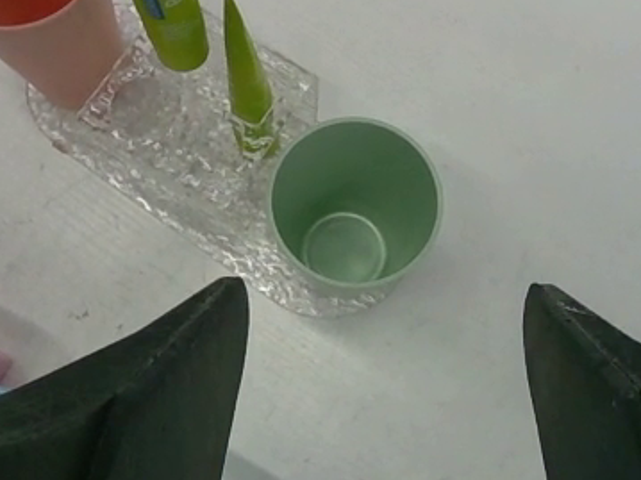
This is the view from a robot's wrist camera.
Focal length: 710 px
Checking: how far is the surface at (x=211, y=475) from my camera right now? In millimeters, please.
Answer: 127
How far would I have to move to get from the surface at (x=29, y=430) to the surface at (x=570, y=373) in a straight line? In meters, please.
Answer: 0.077
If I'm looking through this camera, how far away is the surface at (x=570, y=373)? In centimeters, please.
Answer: 10.9
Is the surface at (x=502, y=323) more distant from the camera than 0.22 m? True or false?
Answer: True
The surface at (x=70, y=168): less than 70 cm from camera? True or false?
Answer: True
